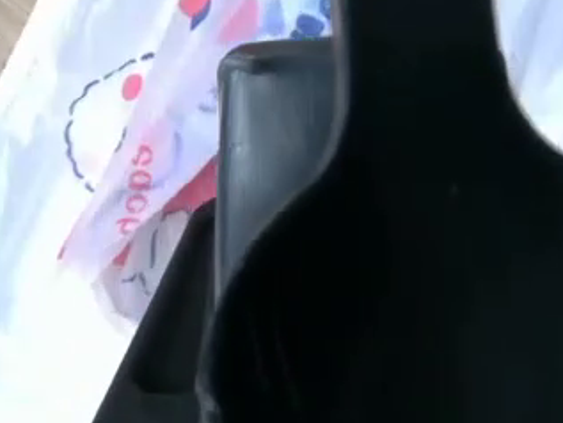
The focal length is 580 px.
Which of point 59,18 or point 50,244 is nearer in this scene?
point 59,18

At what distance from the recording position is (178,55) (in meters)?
0.26

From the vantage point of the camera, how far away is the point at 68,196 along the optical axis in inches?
10.98

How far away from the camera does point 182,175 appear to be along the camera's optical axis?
0.886 ft

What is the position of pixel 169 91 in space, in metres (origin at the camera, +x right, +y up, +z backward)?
(-0.051, 0.055, -0.270)

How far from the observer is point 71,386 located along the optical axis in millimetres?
270

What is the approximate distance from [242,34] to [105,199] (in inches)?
4.05

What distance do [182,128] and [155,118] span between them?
0.01 meters

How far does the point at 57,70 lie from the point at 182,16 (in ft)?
0.19

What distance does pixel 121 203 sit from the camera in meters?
0.28

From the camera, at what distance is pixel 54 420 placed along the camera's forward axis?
0.830ft

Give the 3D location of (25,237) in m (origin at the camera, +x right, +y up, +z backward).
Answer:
(-0.123, -0.013, -0.278)

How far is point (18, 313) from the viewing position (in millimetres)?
285

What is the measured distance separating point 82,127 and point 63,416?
13.1 centimetres

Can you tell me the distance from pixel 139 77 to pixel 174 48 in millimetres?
21

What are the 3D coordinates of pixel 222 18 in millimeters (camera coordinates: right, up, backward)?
(-25, 83, -257)

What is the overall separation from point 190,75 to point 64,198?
0.09 m

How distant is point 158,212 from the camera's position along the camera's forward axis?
0.27 metres

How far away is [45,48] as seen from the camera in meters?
0.23
